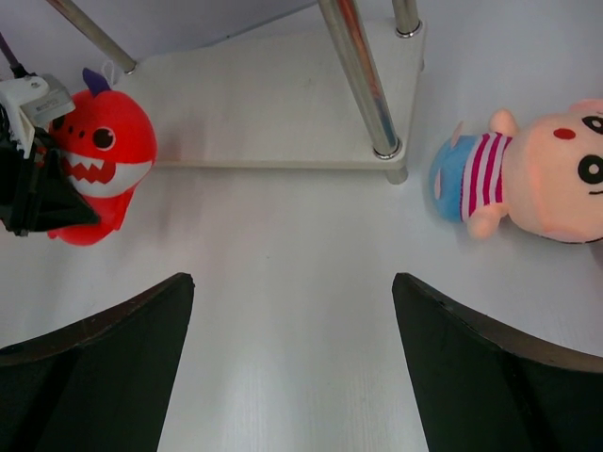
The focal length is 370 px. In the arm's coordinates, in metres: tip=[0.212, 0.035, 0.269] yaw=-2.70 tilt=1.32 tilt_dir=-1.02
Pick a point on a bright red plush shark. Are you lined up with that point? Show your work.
Bright red plush shark: at (105, 138)
Going straight down, the gripper lands at: (394, 347)
Gap right in the image ≈ -0.247 m
Gap up in the image ≈ 0.201 m
Image right, in the arm's axes = (cos(yaw), sin(yaw)) = (cos(-2.70), sin(-2.70)) = (-0.904, -0.427)
Image up, in the arm's axes = (-sin(yaw), cos(yaw)) = (0.427, -0.904)
Move = gap right × image right + gap up × image up = -0.247 × (-0.904, -0.427) + 0.201 × (0.427, -0.904) = (0.309, -0.076) m
New position = tip + move = (0.212, 0.035) + (0.309, -0.076) = (0.521, -0.041) m
Distance to move = √(0.309² + (-0.076)²) = 0.318 m
Lined up (within 0.02 m)? 0.318 ≥ 0.02, so no
